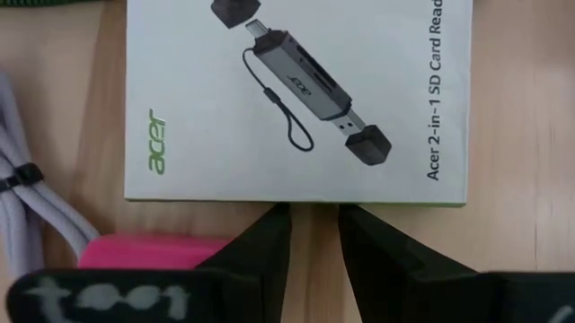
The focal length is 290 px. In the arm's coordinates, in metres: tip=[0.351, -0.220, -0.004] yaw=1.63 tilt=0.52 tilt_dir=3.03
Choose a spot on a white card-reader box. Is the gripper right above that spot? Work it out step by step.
White card-reader box: pixel (296, 99)
Spot straight below the gripper: (315, 214)
Error right in the image ≈ -0.010 m
Error up in the image ≈ 0.037 m
Image right, in the arm's axes = (cos(yaw), sin(yaw)) = (cos(1.63), sin(1.63)) = (-0.059, 0.998)
Image up, in the arm's axes = (-sin(yaw), cos(yaw)) = (-0.998, -0.059)
Move = error right × image right + error up × image up = -0.010 × (-0.059, 0.998) + 0.037 × (-0.998, -0.059) = (-0.036, -0.012) m
New position = tip + move = (0.351, -0.220) + (-0.036, -0.012) = (0.315, -0.232) m
Distance to move = √((-0.036)² + (-0.012)²) = 0.038 m
Lined up (within 0.02 m)? 0.038 ≥ 0.02, so no
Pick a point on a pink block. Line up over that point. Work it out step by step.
Pink block: pixel (147, 251)
Spot straight below the gripper: (315, 214)
Error right in the image ≈ -0.053 m
Error up in the image ≈ -0.011 m
Image right, in the arm's axes = (cos(yaw), sin(yaw)) = (cos(1.63), sin(1.63)) = (-0.059, 0.998)
Image up, in the arm's axes = (-sin(yaw), cos(yaw)) = (-0.998, -0.059)
Move = error right × image right + error up × image up = -0.053 × (-0.059, 0.998) + (-0.011) × (-0.998, -0.059) = (0.014, -0.052) m
New position = tip + move = (0.351, -0.220) + (0.014, -0.052) = (0.365, -0.272) m
Distance to move = √(0.014² + (-0.052)²) = 0.054 m
Already lined up (within 0.02 m)? 0.054 ≥ 0.02, so no
